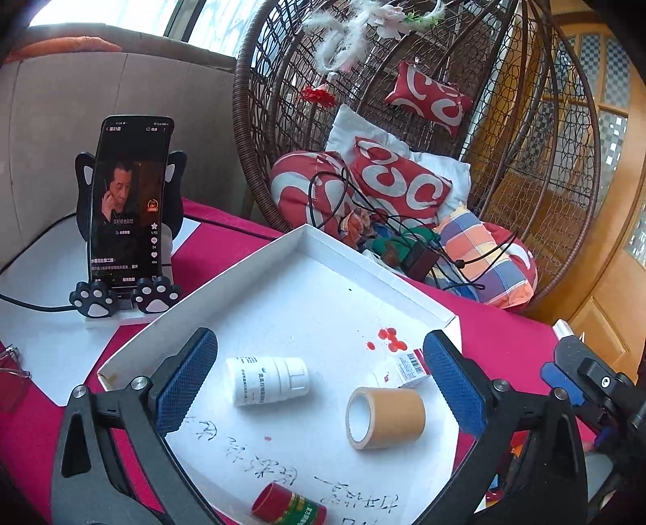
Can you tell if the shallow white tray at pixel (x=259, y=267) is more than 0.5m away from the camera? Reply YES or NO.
NO

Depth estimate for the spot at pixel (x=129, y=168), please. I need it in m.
0.153

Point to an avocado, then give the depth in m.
No avocado visible

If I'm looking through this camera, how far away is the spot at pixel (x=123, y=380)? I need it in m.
0.119

